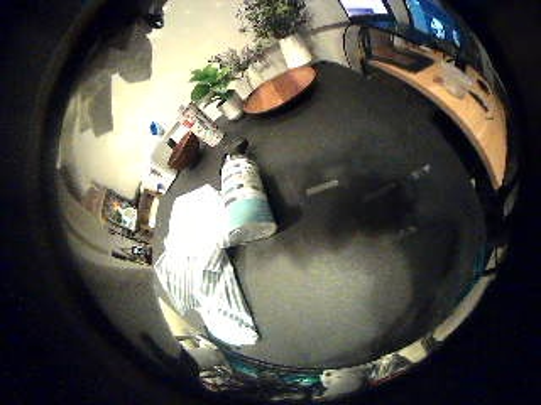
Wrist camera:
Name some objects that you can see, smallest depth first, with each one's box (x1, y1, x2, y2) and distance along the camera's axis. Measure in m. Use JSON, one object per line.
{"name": "green potted plant", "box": [189, 64, 243, 120], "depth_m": 0.308}
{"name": "round wooden tray", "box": [243, 66, 316, 115], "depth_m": 0.365}
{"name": "white vase", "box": [218, 91, 243, 120], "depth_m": 0.408}
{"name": "white vase", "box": [245, 64, 264, 89], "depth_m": 0.432}
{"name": "white vase", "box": [233, 74, 254, 100], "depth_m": 0.512}

